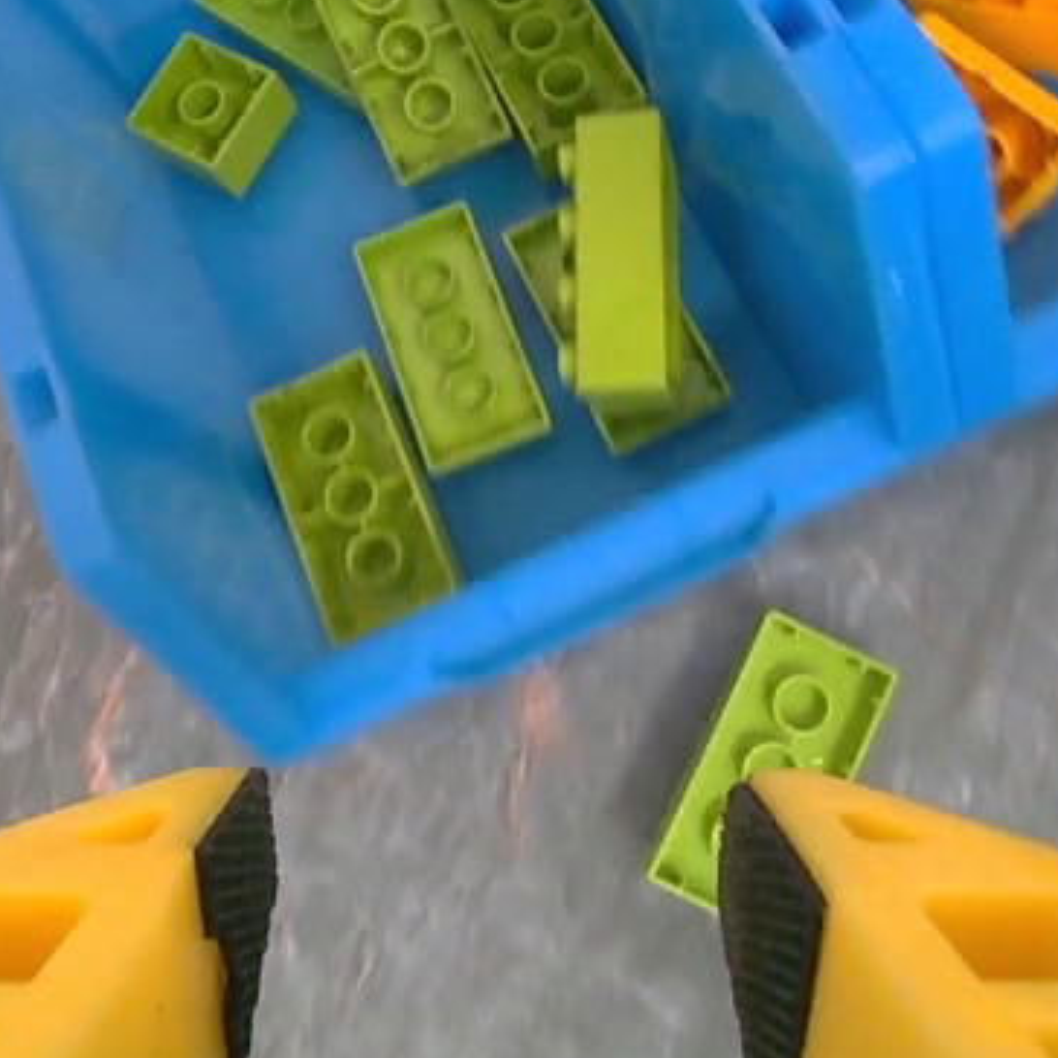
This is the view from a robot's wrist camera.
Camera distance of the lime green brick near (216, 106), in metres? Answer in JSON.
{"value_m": 0.318}
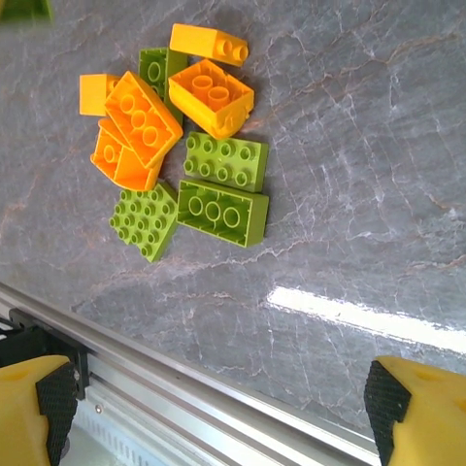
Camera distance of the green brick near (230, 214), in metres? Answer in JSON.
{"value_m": 0.250}
